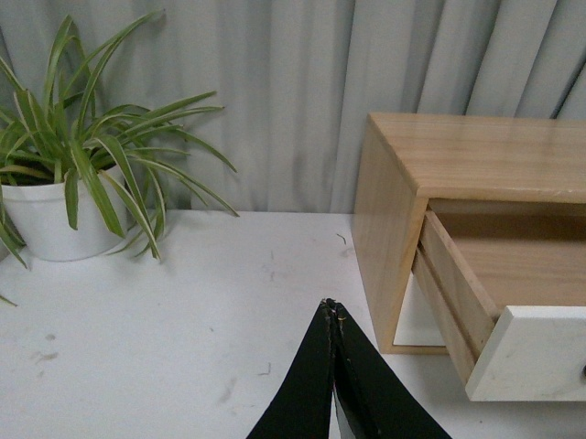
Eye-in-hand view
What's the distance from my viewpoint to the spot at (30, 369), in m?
0.376 metres
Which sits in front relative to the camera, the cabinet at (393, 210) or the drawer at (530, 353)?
the drawer
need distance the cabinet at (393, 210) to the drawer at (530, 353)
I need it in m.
0.193 metres
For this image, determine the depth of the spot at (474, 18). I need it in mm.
506 millimetres
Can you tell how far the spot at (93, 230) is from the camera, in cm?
51.7 centimetres
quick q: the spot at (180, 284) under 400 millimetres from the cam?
no
